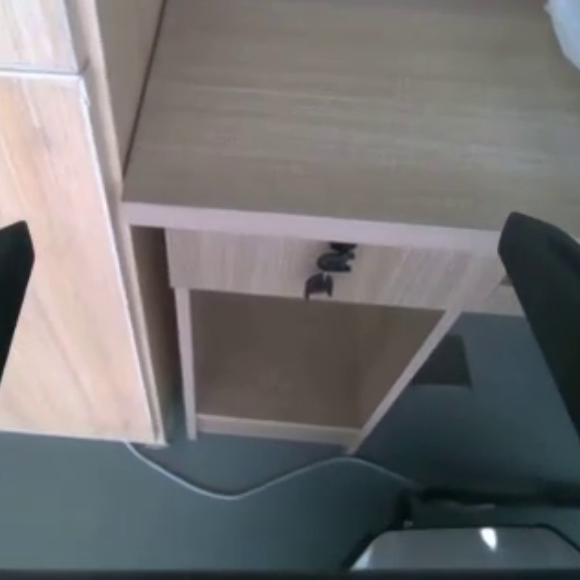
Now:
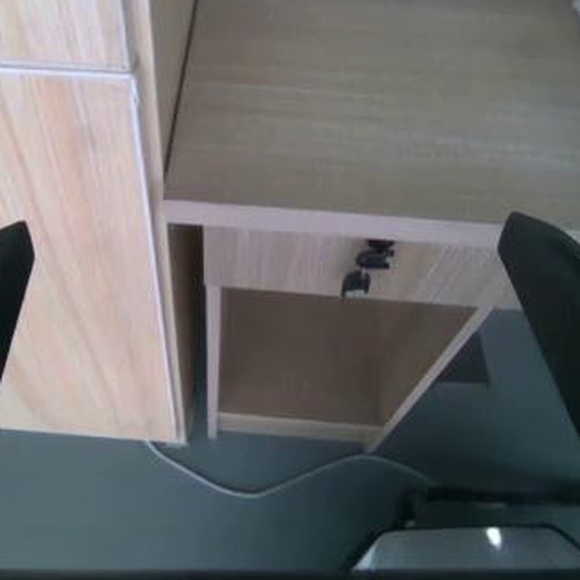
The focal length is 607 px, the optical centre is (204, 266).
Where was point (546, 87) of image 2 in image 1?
[513, 90]
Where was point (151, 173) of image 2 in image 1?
[108, 175]
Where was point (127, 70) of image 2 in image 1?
[75, 71]
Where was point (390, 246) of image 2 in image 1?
[351, 249]
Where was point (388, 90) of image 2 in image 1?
[354, 92]
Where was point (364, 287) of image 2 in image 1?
[327, 289]
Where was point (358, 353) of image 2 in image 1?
[339, 355]
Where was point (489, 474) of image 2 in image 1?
[469, 476]
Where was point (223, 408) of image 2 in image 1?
[200, 409]
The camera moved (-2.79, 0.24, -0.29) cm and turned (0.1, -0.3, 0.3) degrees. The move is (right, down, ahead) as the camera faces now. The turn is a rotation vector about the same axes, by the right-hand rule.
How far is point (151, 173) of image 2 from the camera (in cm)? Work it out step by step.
Same point in image 1: (108, 175)
Lens distortion: small
Without the rotation = (108, 175) rotated by (-0.1, 0.3, -0.3) degrees = (111, 177)
Disparity in x = 111 − 151 = -40 px
Pixels from centre = 111 − 204 = -93 px
Depth = (focal length × move right − pixels from centre × move ahead) / disparity = (607 × (-2.79) − (-93) × (-0.29)) / (-40) = (-1693.53 − 26.97) / (-40) = -1720.5 / (-40) = 43.0 cm
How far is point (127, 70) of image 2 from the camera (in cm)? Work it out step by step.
Same point in image 1: (75, 71)
Lens distortion: small
Without the rotation = (75, 71) rotated by (-0.1, 0.3, -0.3) degrees = (77, 73)
Disparity in x = 77 − 127 = -50 px
Pixels from centre = 77 − 204 = -127 px
Depth = (focal length × move right − pixels from centre × move ahead) / disparity = (607 × (-2.79) − (-127) × (-0.29)) / (-50) = (-1693.53 − 36.83) / (-50) = -1730.36 / (-50) = 34.6 cm
